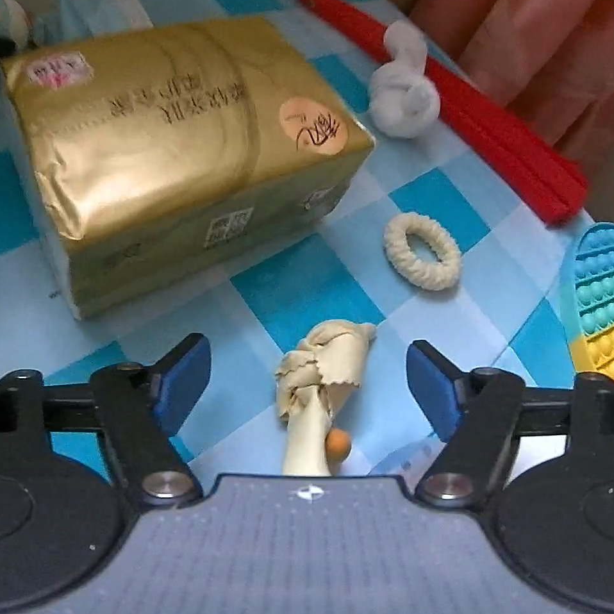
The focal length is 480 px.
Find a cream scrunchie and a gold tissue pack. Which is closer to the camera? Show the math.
Cream scrunchie: at (423, 251), depth ≈ 26.0 cm
Gold tissue pack: at (191, 142), depth ≈ 16.0 cm
Depths: 16.0 < 26.0
Closer: gold tissue pack
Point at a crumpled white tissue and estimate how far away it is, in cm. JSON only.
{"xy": [402, 98], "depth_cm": 28.6}
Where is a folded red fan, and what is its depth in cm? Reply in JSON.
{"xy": [461, 98], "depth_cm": 33.7}
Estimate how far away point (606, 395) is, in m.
0.077
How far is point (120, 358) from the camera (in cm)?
17.2
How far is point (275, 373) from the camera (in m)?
0.182
